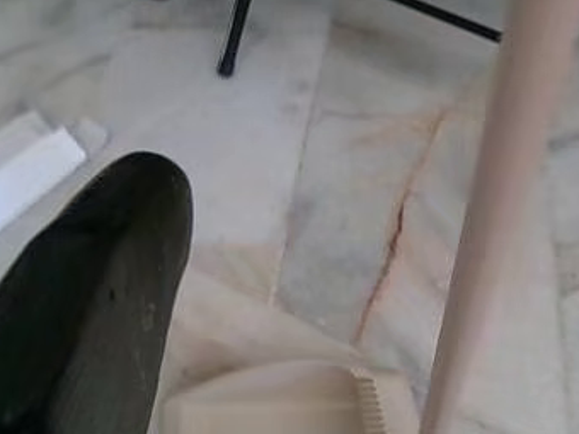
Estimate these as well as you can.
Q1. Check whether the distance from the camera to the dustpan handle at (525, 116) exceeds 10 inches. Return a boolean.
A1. False

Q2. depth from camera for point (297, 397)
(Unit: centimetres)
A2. 67.1

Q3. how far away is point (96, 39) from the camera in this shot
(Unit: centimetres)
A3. 103.0

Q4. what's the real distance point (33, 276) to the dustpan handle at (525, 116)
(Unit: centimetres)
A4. 15.3

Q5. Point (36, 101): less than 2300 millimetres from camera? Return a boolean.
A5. True

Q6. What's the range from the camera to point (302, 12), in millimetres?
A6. 1053

